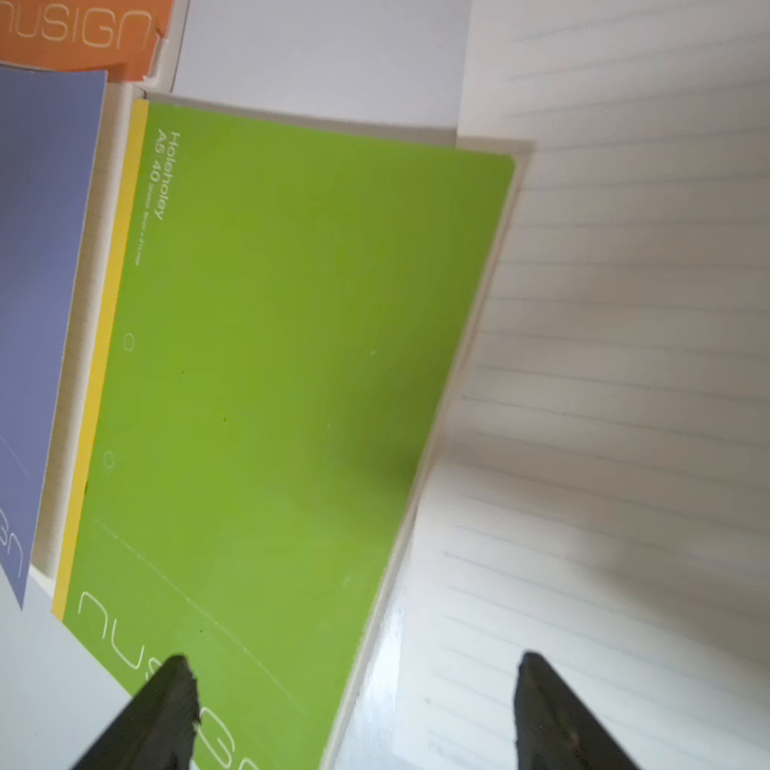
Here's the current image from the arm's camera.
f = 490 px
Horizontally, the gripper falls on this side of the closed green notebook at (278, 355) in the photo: right
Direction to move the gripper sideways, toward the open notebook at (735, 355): right.
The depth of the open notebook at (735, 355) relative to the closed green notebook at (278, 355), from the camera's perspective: closer.
